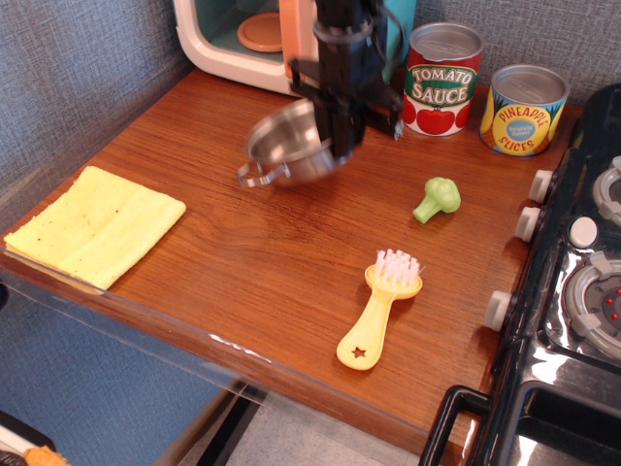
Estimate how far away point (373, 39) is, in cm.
40.7
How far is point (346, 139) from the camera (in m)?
0.444
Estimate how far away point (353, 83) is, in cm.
41.5
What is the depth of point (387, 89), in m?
0.419
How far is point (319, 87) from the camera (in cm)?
44.2
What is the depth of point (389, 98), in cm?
41.2
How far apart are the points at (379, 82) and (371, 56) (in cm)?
1.9
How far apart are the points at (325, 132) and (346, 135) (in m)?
0.023
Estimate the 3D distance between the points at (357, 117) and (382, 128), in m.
0.021
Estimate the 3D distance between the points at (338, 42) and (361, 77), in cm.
4.1
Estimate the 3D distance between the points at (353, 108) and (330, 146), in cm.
4.9
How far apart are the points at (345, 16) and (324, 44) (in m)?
0.029
